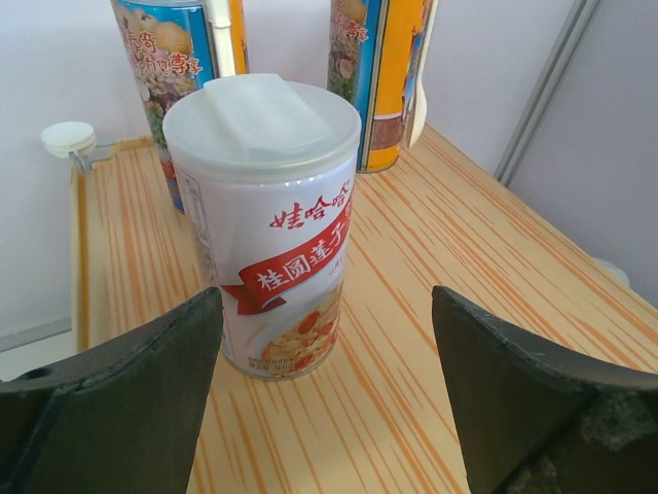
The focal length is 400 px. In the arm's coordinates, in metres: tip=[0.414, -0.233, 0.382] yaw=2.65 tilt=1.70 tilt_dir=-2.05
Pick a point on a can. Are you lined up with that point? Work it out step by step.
Can: pixel (272, 226)
Where the gripper would land if lowered straight down: (313, 382)
Error right in the picture ~ -0.020 m
Error up in the picture ~ 0.001 m
Picture right, in the arm's axes = (cos(yaw), sin(yaw)) = (cos(2.65), sin(2.65)) = (-0.882, 0.472)
Picture up, in the arm's axes = (-sin(yaw), cos(yaw)) = (-0.472, -0.882)
Move = error right * picture right + error up * picture up = -0.020 * (-0.882, 0.472) + 0.001 * (-0.472, -0.882) = (0.017, -0.010) m
New position = tip + move = (0.414, -0.233) + (0.017, -0.010) = (0.431, -0.243) m
Length of the move = sqrt(0.017**2 + (-0.010)**2) = 0.01972 m
Lined up (within 0.02 m)? 0.01972 < 0.02, so yes
